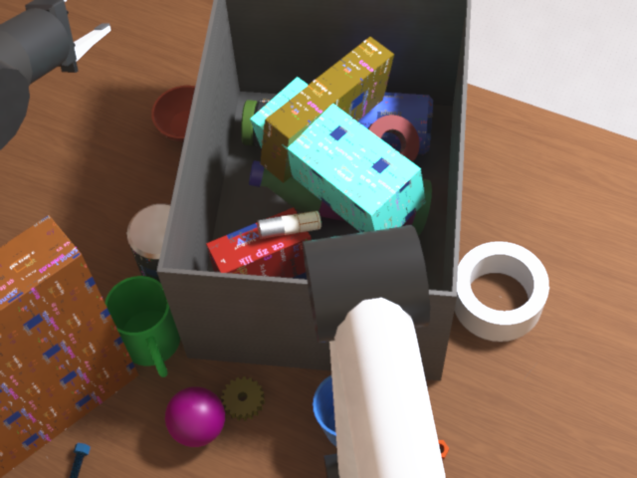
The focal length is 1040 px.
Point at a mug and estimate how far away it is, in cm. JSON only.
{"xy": [140, 314], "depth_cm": 126.6}
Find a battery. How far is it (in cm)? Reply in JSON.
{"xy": [289, 224], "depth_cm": 117.2}
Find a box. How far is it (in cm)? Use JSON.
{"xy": [335, 88], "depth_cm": 118.8}
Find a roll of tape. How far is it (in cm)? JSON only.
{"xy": [511, 266], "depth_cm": 126.0}
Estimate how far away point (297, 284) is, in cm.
103.9
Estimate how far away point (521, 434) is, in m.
1.18
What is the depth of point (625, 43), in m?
2.38
